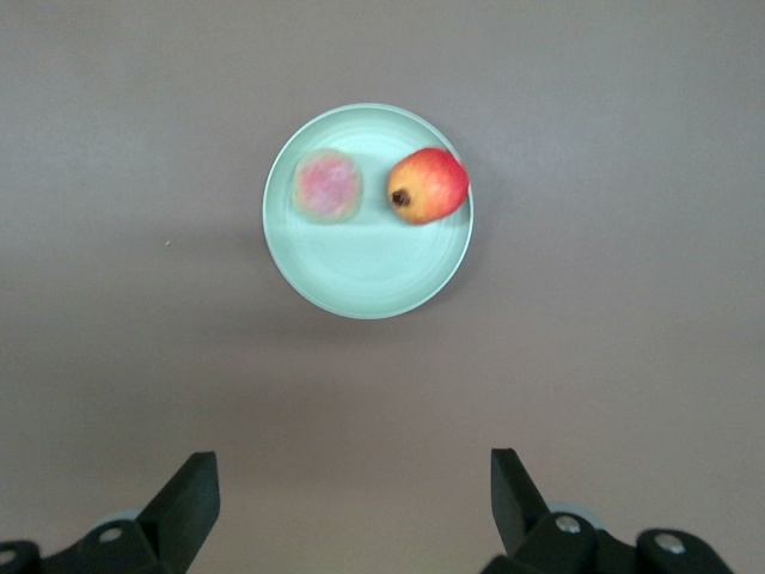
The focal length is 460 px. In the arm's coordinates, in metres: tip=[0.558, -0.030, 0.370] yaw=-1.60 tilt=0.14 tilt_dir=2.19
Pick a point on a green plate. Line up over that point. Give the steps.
Green plate: at (373, 266)
Going straight down, the gripper lands at: (408, 277)
Gap right in the picture: about -0.039 m
Gap up in the picture: about 0.012 m
Picture right, in the arm's axes = (cos(yaw), sin(yaw)) = (cos(-1.60), sin(-1.60)) = (-0.029, -1.000)
Picture up, in the arm's axes = (-sin(yaw), cos(yaw)) = (1.000, -0.029)
Move = gap right * picture right + gap up * picture up = -0.039 * (-0.029, -1.000) + 0.012 * (1.000, -0.029) = (0.013, 0.039) m
New position = tip + move = (0.558, -0.030) + (0.013, 0.039) = (0.571, 0.009) m
Length of the move = sqrt(0.013^2 + 0.039^2) = 0.041 m
Lined up before moving (within 0.02 m)? 0.041 >= 0.02, so no
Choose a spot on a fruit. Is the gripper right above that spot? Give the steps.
Fruit: at (428, 184)
Going straight down, the gripper lands at: (408, 277)
Gap right in the picture: about 0.022 m
Gap up in the picture: about 0.100 m
Picture right, in the arm's axes = (cos(yaw), sin(yaw)) = (cos(-1.60), sin(-1.60)) = (-0.029, -1.000)
Picture up, in the arm's axes = (-sin(yaw), cos(yaw)) = (1.000, -0.029)
Move = gap right * picture right + gap up * picture up = 0.022 * (-0.029, -1.000) + 0.100 * (1.000, -0.029) = (0.099, -0.025) m
New position = tip + move = (0.558, -0.030) + (0.099, -0.025) = (0.657, -0.055) m
Length of the move = sqrt(0.099^2 + (-0.025)^2) = 0.102 m
Lined up (within 0.02 m)? 0.102 >= 0.02, so no
